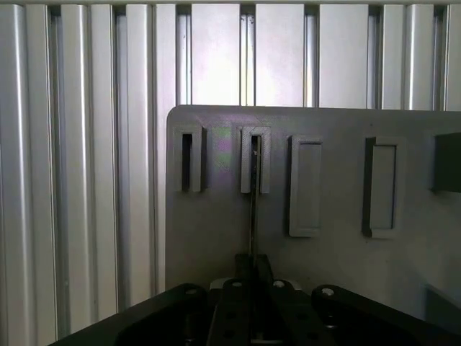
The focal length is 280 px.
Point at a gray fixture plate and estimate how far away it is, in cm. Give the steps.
Pixel: (324, 245)
Opposite edges: (166, 200), (439, 207)
Apparent span = √((439 - 166)² + (207 - 200)²) = 273 px
Real span ≈ 16.5 cm
Depth = focal length · real span / apparent span = 280 · 16.5 / 273 = 16.9 cm
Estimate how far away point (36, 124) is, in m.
0.177
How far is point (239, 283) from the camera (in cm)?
11.2
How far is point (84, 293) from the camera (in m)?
0.181
